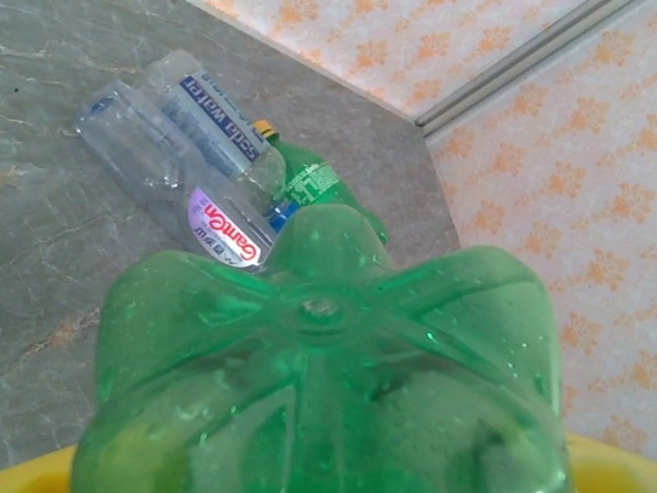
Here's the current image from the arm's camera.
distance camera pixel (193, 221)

It's about 316 millimetres away.

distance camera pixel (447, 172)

It's about 824 millimetres away.

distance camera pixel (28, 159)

It's about 298 millimetres away.

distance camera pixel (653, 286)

It's about 601 millimetres away.

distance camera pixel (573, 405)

It's about 642 millimetres away.

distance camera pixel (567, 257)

It's about 676 millimetres away.

